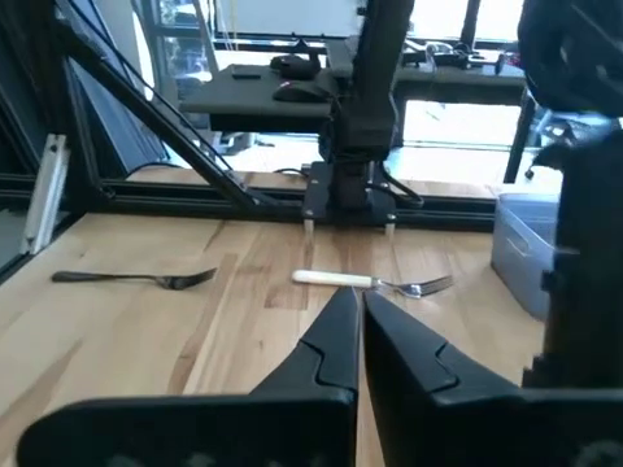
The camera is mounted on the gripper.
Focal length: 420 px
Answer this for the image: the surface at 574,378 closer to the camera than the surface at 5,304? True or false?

True.

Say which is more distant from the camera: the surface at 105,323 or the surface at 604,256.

It's the surface at 105,323.

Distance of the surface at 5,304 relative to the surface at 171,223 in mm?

Around 205 mm, point to point.

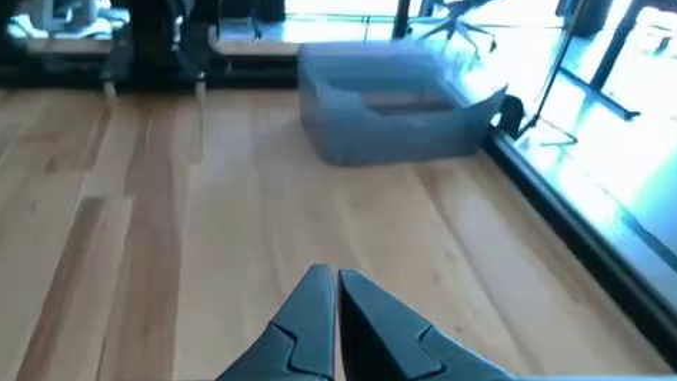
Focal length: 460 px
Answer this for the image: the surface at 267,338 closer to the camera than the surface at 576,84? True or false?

True.

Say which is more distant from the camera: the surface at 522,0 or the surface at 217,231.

It's the surface at 522,0.

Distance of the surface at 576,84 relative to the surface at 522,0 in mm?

Around 826 mm, point to point.

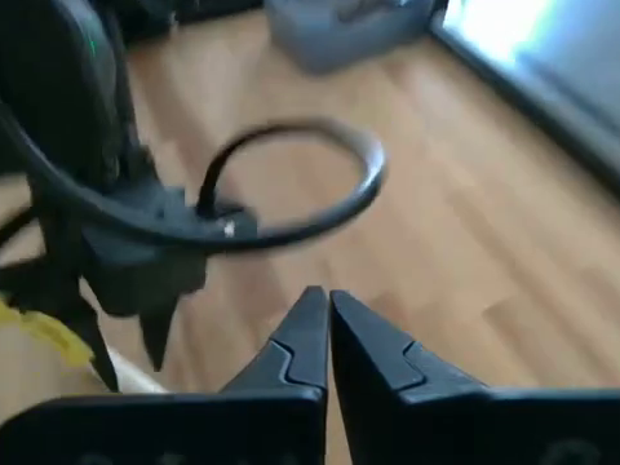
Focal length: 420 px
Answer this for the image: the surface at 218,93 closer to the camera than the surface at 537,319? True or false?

False.

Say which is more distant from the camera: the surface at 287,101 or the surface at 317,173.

It's the surface at 287,101.

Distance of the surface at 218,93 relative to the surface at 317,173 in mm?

Around 171 mm, point to point.

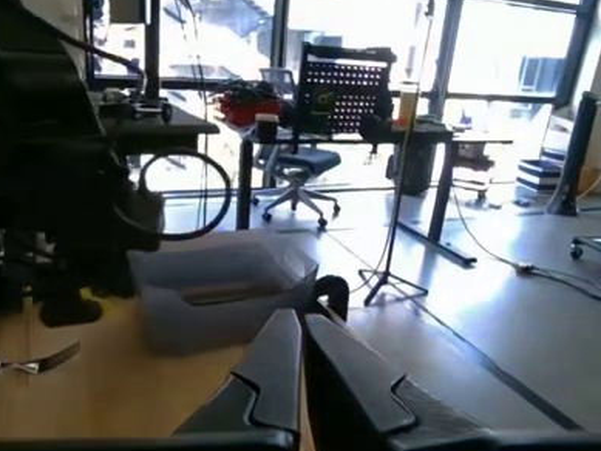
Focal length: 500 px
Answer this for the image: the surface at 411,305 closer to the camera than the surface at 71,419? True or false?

False.

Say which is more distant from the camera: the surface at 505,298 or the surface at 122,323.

It's the surface at 505,298.

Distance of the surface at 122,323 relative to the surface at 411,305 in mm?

Around 2237 mm, point to point.

